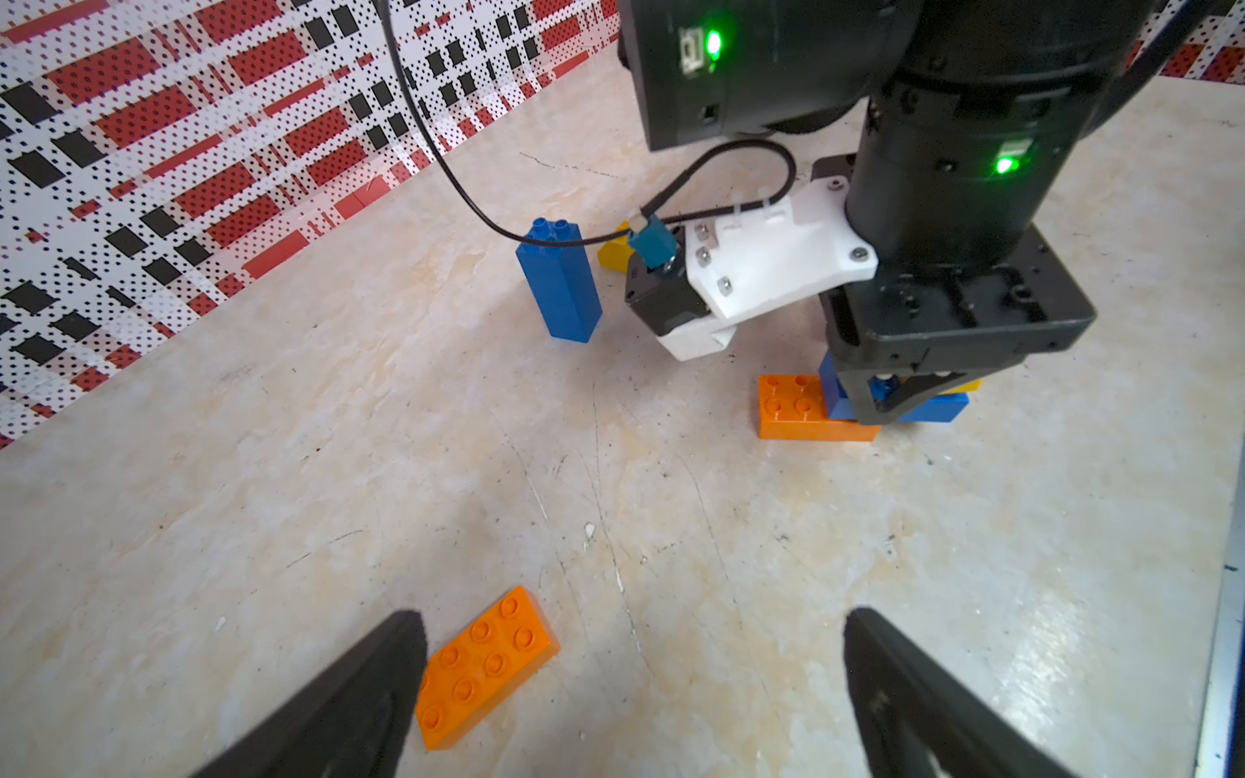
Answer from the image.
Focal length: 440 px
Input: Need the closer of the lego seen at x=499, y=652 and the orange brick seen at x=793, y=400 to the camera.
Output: lego
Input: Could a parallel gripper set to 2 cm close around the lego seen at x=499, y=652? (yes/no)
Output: no
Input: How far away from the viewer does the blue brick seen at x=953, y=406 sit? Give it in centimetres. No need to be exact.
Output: 22
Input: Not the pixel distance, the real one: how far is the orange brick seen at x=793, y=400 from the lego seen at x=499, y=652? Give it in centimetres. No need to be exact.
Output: 19
